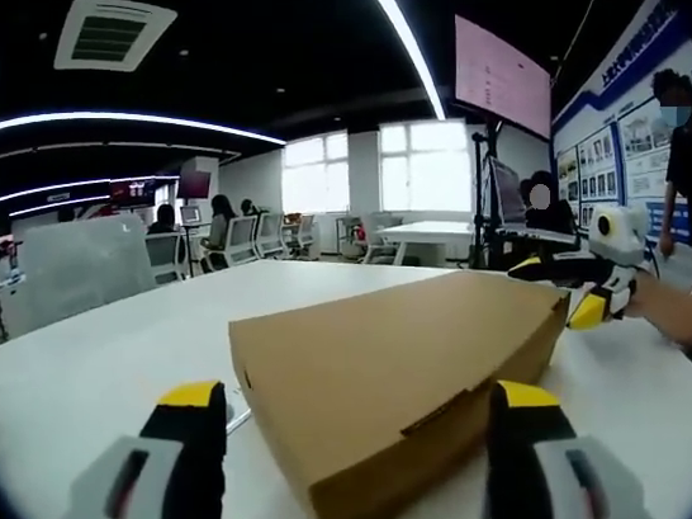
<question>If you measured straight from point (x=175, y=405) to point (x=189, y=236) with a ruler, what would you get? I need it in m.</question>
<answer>approximately 3.771 metres</answer>
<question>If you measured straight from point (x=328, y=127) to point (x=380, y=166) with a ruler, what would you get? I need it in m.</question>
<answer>approximately 1.415 metres</answer>
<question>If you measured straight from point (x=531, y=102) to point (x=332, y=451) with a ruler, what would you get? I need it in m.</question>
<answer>approximately 1.236 metres</answer>
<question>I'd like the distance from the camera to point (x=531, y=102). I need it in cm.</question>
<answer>approximately 74.7 centimetres</answer>
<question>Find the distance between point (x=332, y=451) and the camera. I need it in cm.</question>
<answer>approximately 7.5 centimetres</answer>
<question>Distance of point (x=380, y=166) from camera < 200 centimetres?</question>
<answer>no</answer>
